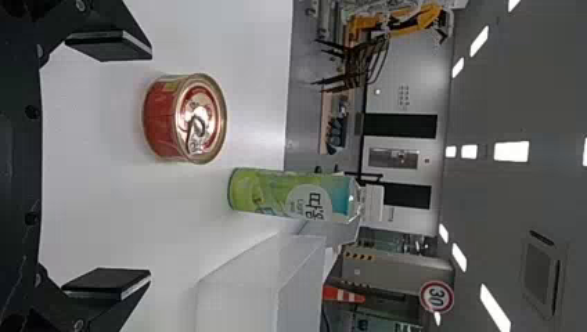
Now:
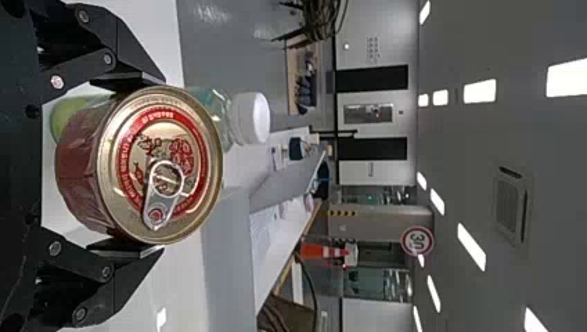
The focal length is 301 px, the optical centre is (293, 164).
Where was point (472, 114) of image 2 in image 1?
[502, 172]
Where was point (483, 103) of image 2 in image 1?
[515, 162]
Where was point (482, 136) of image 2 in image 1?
[512, 196]
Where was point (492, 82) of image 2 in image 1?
[525, 143]
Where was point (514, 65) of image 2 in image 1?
[549, 130]
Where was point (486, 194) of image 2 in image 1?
[513, 257]
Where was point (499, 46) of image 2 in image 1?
[533, 109]
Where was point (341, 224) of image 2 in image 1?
[355, 268]
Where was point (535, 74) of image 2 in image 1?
[571, 141]
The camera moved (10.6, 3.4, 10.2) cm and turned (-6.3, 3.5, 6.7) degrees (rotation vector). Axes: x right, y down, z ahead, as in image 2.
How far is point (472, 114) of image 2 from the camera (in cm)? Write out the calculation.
Same point in image 1: (502, 172)
Lens distortion: small
Corrected for the turn = (502, 172) rotated by (6.3, -3.5, -6.7) degrees = (475, 117)
Shift in x = 475 - 472 = 3 px, too small to triangulate
Depth by eye ≈ 447.3 cm
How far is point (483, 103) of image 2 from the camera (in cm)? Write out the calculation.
Same point in image 1: (515, 162)
Lens distortion: small
Corrected for the turn = (515, 162) rotated by (6.3, -3.5, -6.7) degrees = (487, 105)
Shift in x = 487 - 483 = 4 px, too small to triangulate
Depth by eye ≈ 409.9 cm
